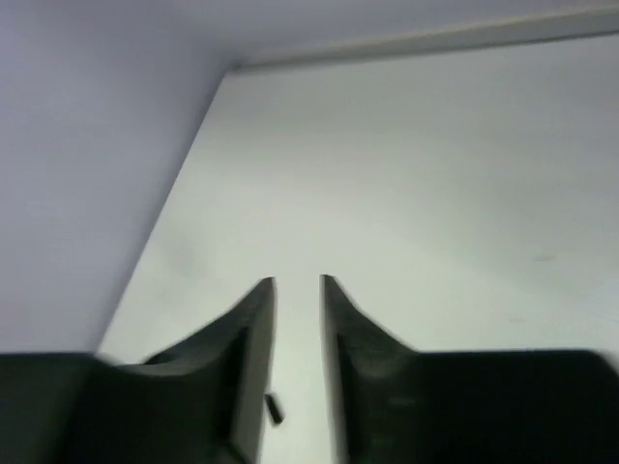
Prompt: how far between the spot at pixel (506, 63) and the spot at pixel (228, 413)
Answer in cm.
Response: 39.8 cm

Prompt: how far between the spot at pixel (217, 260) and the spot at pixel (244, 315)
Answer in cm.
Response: 47.1 cm

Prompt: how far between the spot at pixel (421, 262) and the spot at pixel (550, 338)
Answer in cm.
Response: 11.7 cm

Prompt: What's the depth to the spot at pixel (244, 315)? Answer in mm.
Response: 103 mm

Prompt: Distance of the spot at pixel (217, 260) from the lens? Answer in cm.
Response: 55.8 cm

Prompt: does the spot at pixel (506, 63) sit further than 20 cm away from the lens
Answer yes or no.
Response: yes

